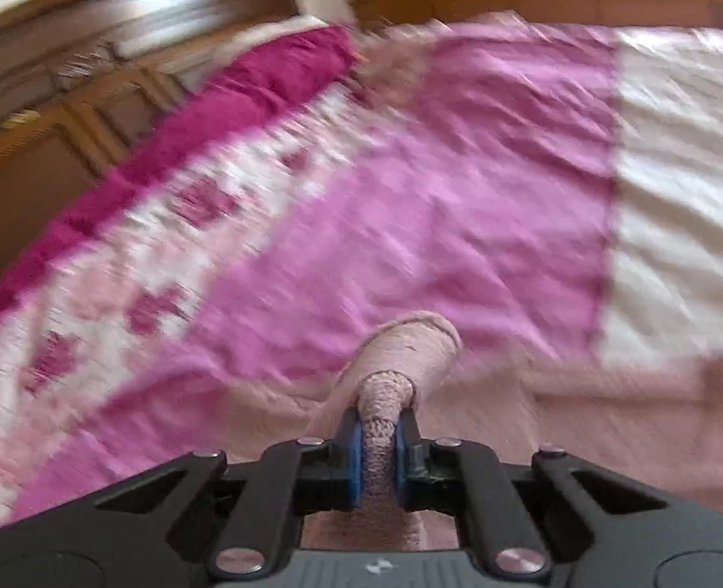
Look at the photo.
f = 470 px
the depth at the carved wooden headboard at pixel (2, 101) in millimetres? 802
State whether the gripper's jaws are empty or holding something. Holding something
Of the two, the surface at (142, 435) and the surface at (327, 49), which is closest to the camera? surface at (142, 435)
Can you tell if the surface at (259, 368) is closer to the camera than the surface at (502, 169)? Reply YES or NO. YES
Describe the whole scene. A dark gripper at the bottom of the view is pinching a piece of pale pink fabric. Beyond it are spread-out covers in pink, cream and a floral pattern, with a deep magenta fabric along the left side. Brown wood with panels and carved detail is visible at the upper left, and the background is blurry.
